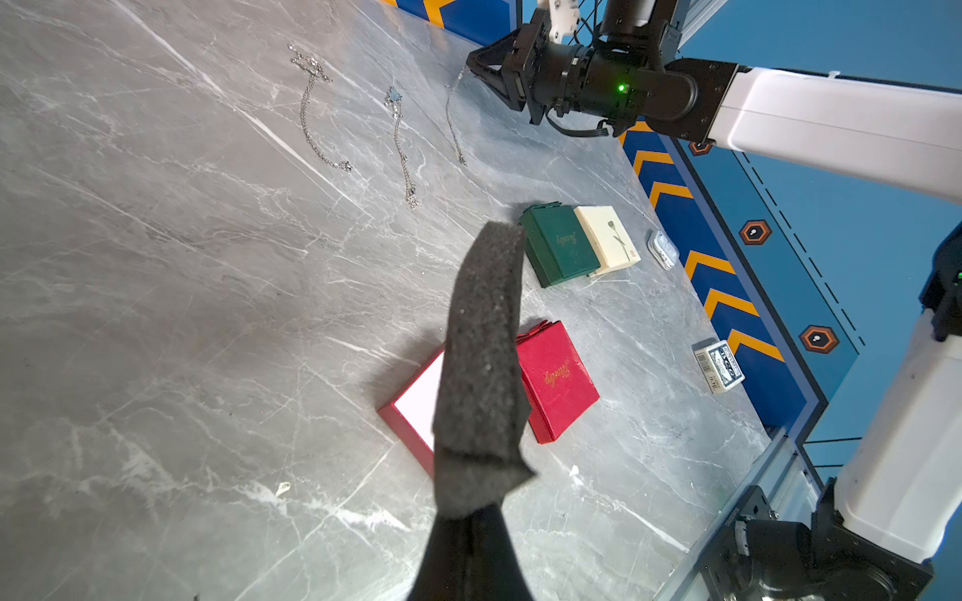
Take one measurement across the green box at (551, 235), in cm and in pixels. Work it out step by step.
Actual span ≈ 9.0 cm
Opposite edges: (537, 205), (572, 278)
Apparent span = sqrt((572 - 537)^2 + (278 - 205)^2) = 81 px
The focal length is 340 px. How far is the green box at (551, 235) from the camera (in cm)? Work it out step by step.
Depth = focal length * actual span / apparent span = 340 * 9.0 / 81 = 37.8 cm
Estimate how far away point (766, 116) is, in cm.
26.8
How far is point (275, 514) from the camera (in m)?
0.194
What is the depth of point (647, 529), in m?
0.344
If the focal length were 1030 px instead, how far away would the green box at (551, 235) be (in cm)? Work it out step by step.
Depth = focal length * actual span / apparent span = 1030 * 9.0 / 81 = 114.4 cm
